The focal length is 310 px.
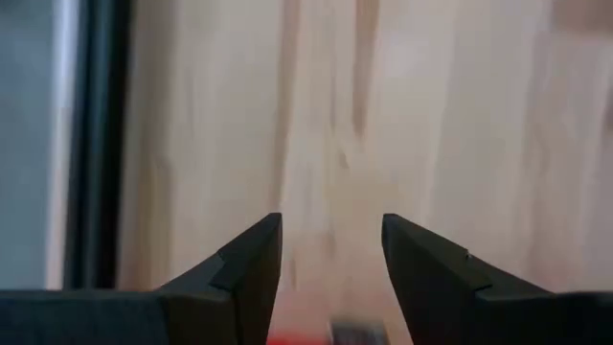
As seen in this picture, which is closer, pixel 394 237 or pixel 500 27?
pixel 394 237

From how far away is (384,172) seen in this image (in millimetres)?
181

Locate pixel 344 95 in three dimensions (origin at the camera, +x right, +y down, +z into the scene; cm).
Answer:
(2.0, -4.6, 17.7)

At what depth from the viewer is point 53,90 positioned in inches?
7.11

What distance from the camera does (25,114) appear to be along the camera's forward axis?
18.4 centimetres

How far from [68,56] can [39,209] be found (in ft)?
0.309

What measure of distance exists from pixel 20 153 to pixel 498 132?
0.284 m

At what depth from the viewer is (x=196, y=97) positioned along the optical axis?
0.181m

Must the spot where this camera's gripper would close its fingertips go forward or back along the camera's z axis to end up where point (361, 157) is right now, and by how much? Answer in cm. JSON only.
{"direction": "forward", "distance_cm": 7.1}

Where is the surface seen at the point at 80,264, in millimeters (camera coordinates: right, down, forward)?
(-135, 53, 182)

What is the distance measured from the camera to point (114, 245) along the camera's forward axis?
0.190 metres

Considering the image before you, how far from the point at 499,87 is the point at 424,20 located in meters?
0.057

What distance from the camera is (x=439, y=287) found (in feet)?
0.228

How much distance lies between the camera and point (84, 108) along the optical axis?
0.173m

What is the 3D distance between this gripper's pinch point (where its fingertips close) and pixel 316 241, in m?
0.080

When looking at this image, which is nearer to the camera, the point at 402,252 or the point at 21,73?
the point at 402,252

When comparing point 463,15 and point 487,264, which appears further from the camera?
point 463,15

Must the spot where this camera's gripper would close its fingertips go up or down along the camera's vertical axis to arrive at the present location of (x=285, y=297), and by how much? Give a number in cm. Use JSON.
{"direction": "down", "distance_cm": 5.6}

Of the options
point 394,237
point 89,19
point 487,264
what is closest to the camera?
point 487,264

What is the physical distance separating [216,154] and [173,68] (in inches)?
2.19

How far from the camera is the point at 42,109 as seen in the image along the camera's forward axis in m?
0.182

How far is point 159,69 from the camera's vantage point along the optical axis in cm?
18.0

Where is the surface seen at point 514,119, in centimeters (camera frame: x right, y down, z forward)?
(11.7, -3.2, 17.4)

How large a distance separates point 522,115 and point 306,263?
0.151m

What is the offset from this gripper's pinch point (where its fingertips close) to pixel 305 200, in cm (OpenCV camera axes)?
(-1.2, -0.4, 7.5)

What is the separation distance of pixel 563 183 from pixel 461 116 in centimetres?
7.1

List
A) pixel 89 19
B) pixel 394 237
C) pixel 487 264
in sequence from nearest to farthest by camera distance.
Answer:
1. pixel 487 264
2. pixel 394 237
3. pixel 89 19
